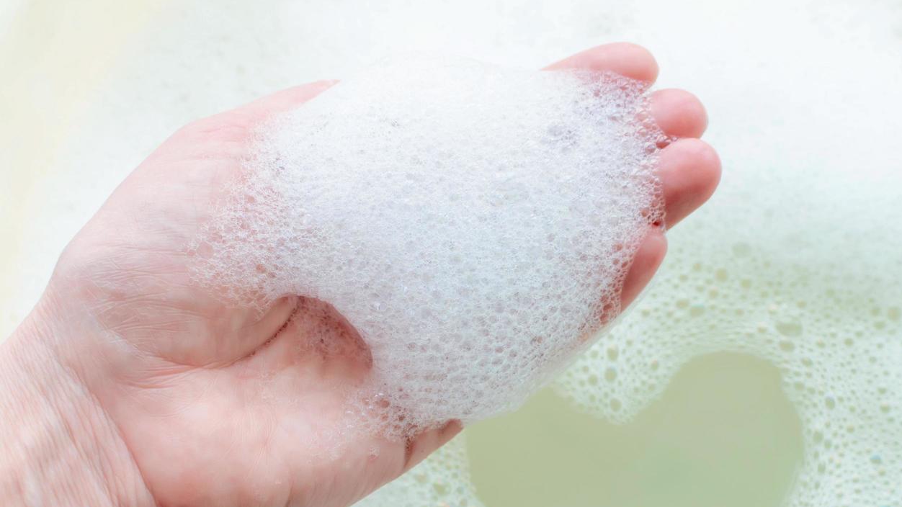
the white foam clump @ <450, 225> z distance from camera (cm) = 29.7
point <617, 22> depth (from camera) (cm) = 38.8
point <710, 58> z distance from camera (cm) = 37.9
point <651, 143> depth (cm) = 30.4
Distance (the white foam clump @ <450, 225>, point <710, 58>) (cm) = 12.8
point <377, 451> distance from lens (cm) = 29.5
